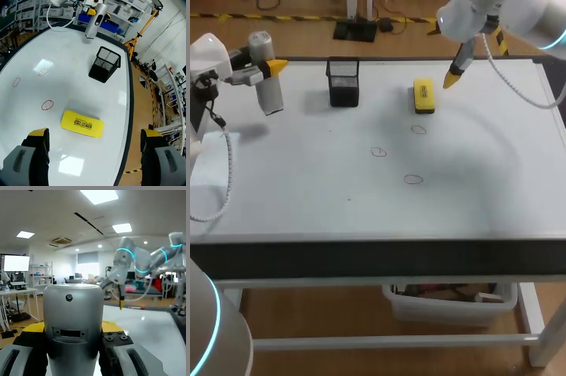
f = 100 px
the spot at column 7, row 249 range from camera: 359 cm
closest to lens, the spot at column 31, row 282 or the probe near column 72, row 328: the probe near column 72, row 328
how much farther the spot at column 48, row 222 is than the spot at column 147, row 345: 202 cm
the spot at column 105, row 213 distance from lens: 210 cm
estimated 3D distance, the probe near column 72, row 328 to the spot at column 147, row 345: 39 cm
